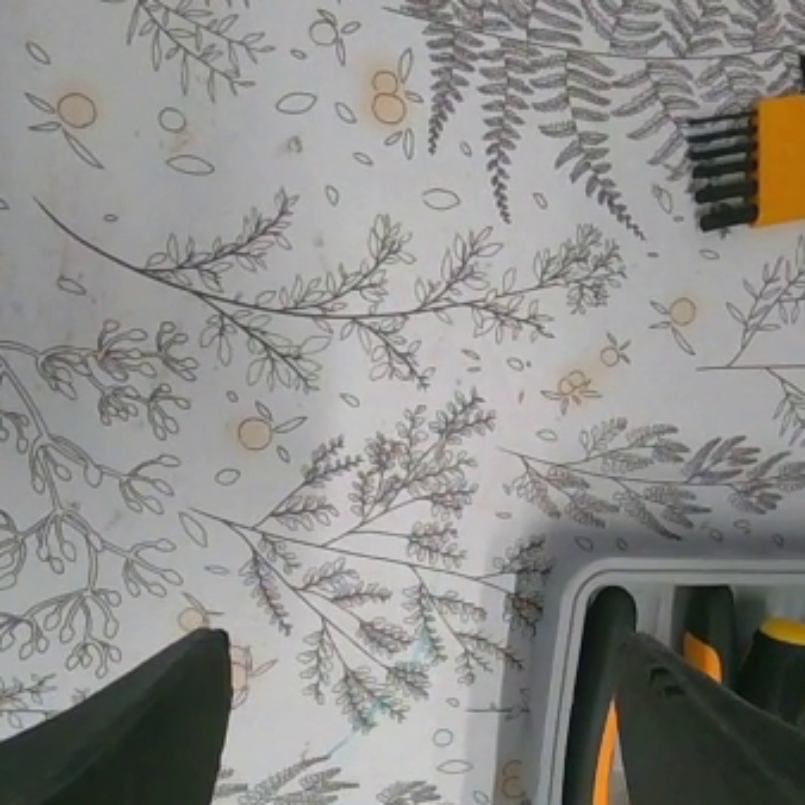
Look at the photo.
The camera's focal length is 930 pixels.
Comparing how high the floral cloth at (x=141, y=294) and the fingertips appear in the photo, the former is higher.
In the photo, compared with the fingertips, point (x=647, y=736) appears lower.
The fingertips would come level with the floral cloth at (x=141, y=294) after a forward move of 11.7 cm.
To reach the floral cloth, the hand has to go left.
